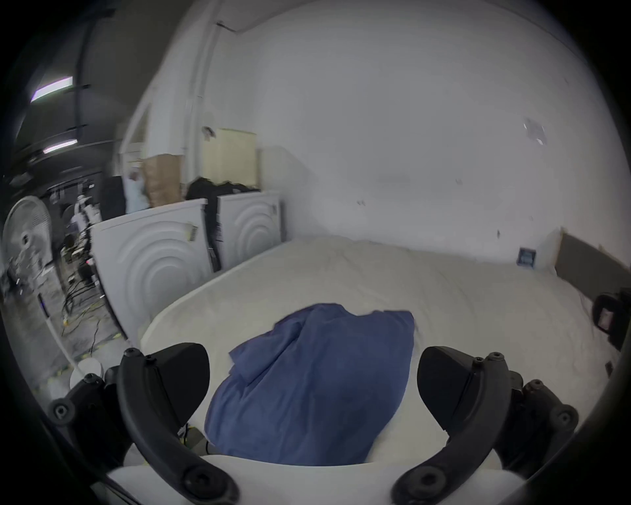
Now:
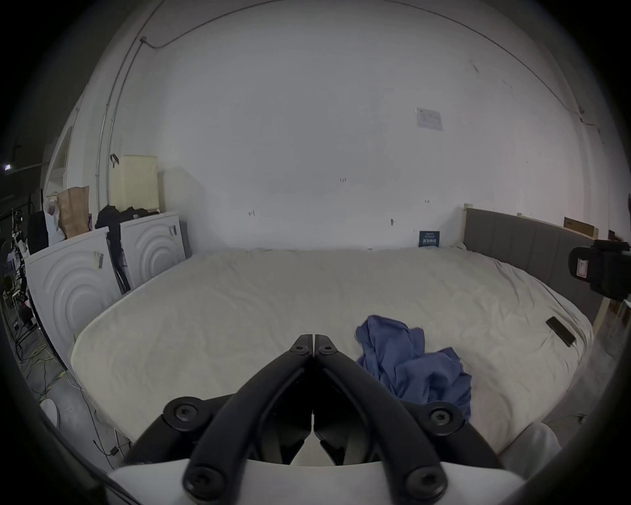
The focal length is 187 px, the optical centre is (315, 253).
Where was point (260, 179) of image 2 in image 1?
[373, 168]
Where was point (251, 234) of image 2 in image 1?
[357, 224]
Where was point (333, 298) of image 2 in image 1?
[464, 311]
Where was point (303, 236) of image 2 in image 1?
[412, 235]
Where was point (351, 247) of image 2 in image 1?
[457, 253]
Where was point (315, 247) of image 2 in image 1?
[422, 248]
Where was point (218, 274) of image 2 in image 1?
[334, 265]
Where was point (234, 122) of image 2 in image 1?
[343, 105]
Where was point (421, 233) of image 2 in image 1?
[521, 250]
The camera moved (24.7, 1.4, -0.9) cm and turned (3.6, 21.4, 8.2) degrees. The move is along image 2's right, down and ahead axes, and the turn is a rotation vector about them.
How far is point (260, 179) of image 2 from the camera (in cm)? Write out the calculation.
Match in image 1: (373, 168)
Lens distortion: too large to triangulate
Estimated depth: about 119.0 cm
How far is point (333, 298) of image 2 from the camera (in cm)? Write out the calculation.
Match in image 1: (464, 311)
Lens distortion: too large to triangulate
Estimated depth: about 60.7 cm
